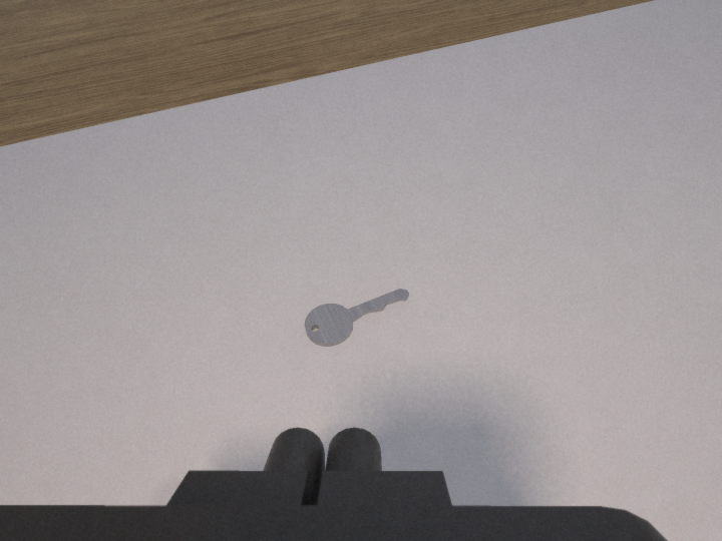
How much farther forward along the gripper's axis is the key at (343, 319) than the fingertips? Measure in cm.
I'd say 16.4 centimeters.
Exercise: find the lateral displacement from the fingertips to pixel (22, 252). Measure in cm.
20.2 centimeters to the left, roughly.
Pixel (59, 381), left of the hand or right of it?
For pixel (59, 381), it's left.
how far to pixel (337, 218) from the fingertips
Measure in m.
roughly 0.230 meters
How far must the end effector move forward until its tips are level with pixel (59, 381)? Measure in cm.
It's 15.0 centimeters.
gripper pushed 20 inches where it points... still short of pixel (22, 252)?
no
